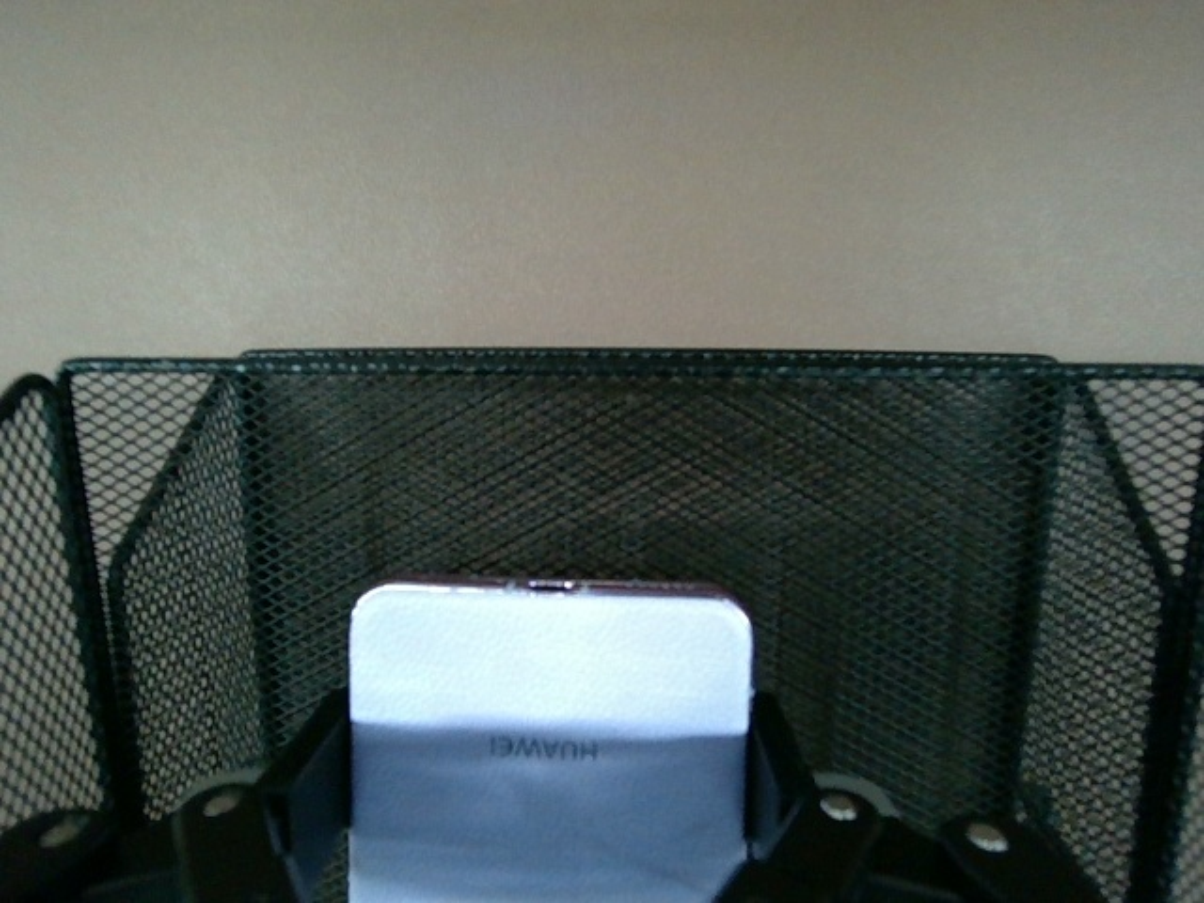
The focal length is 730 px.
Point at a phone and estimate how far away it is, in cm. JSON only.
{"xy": [550, 728], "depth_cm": 13.6}
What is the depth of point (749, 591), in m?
0.225
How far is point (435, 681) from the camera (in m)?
0.135
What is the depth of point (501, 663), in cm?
13.5
